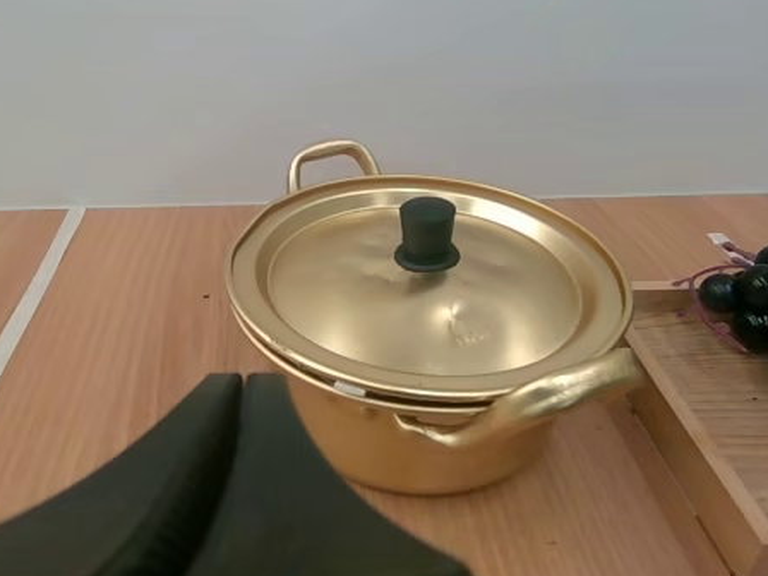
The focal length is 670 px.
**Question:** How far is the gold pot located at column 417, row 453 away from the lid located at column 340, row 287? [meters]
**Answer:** Around 0.073m.

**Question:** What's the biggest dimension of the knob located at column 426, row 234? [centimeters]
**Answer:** Around 3.2cm.

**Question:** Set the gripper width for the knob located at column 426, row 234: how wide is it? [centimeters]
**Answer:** Around 2.1cm.

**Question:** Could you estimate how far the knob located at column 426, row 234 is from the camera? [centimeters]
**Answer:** Around 27.6cm.

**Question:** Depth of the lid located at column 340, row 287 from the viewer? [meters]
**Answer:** Around 0.278m.

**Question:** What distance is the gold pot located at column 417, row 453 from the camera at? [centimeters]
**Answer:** Around 25.0cm.

